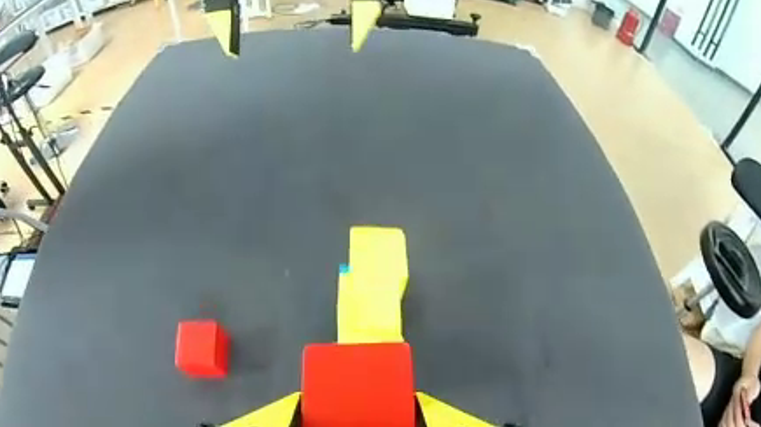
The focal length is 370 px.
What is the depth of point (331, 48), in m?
0.49
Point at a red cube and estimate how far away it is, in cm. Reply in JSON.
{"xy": [357, 385], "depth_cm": 9.7}
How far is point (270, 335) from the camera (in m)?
0.26
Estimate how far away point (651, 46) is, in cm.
269.8
